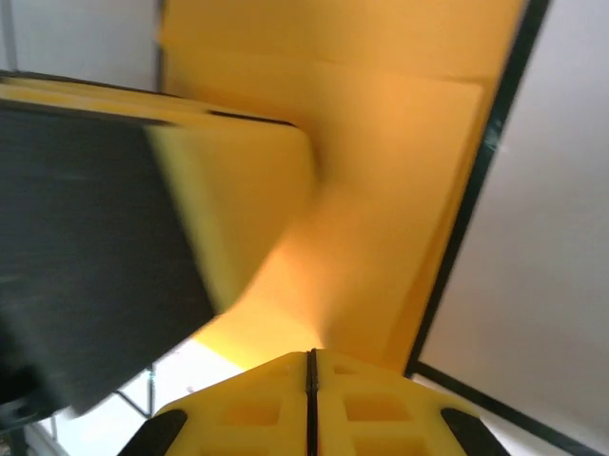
Prompt: Up or down from the gripper's aim in the wrist cam: how far to the paper located at (x=391, y=189)? [centimetres]
Response: Up 4.2cm

Prompt: Does the paper located at (x=391, y=189) lie on the left-hand or right-hand side of the gripper?
Response: Right

Prompt: Guess how far the paper located at (x=391, y=189) is from the lens. [centimetres]
Response: 8.7cm

